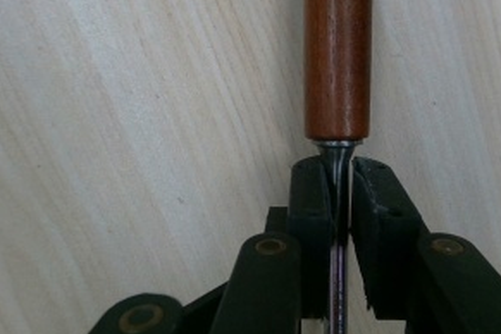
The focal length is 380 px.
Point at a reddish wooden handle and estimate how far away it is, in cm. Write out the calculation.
Position in the image: (338, 14)
Edge pixels: (305, 49), (369, 49)
Span in the image = 369 - 305 = 64 px
Real span ≈ 1.4 cm
Depth = focal length · real span / span in the image = 380 · 1.4 / 64 = 8.3 cm
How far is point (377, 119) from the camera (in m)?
0.114
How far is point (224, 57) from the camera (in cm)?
10.7
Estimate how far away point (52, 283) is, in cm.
11.1
